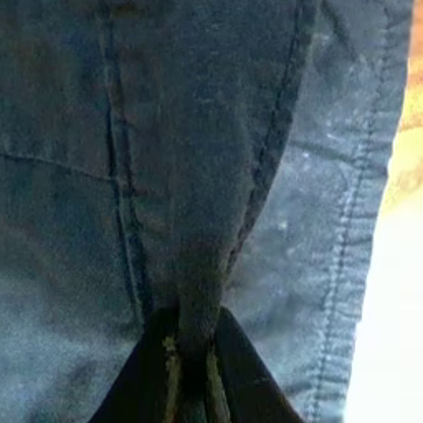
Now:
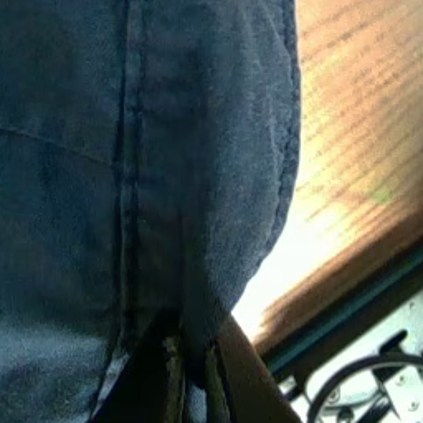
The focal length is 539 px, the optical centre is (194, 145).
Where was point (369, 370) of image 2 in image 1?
out of view
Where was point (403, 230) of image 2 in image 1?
out of view
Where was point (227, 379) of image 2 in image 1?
on the gripper
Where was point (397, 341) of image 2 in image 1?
out of view
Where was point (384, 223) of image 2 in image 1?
out of view
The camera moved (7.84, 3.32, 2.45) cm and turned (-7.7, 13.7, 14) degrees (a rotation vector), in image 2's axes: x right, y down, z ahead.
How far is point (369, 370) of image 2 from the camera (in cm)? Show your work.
In image 1: out of view, so can't triangulate
Depth by eye ≈ 23.8 cm
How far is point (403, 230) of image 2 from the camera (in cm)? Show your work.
In image 1: out of view, so can't triangulate
Depth by eye ≈ 26.1 cm
